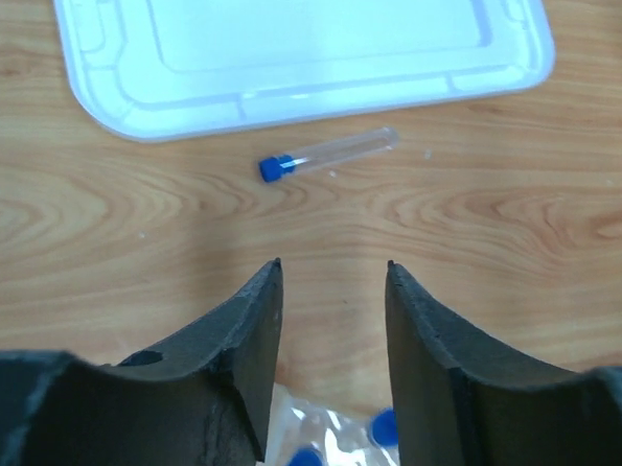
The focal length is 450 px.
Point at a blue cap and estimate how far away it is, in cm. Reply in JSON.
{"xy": [271, 167], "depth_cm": 24.1}
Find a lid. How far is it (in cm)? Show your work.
Pixel: (237, 47)
Edge pixels: (64, 52), (553, 52)
Size in the image = 553 - 64 = 489 px
Real size ≈ 29.4 cm
Distance = focal length × real size / size in the image = 450 × 29.4 / 489 = 27.1 cm
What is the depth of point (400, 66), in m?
0.281
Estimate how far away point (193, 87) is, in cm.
23.9
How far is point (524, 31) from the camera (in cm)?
30.5
